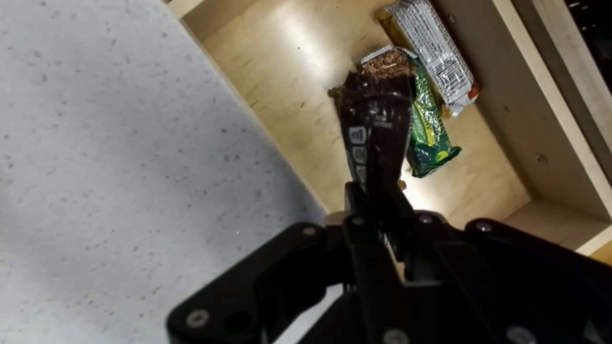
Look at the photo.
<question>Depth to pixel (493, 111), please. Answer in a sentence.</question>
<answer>The distance between the lens and pixel (493, 111) is 14.2 in.</answer>
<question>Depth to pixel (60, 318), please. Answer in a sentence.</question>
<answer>The distance between the lens and pixel (60, 318) is 8.2 in.</answer>
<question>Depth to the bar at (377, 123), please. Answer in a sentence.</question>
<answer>The distance between the lens and the bar at (377, 123) is 5.5 in.</answer>
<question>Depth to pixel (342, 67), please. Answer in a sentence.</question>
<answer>The distance between the lens and pixel (342, 67) is 13.7 in.</answer>
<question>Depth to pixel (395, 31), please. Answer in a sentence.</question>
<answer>The distance between the lens and pixel (395, 31) is 13.1 in.</answer>
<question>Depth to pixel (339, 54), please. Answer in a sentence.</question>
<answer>The distance between the lens and pixel (339, 54) is 13.6 in.</answer>
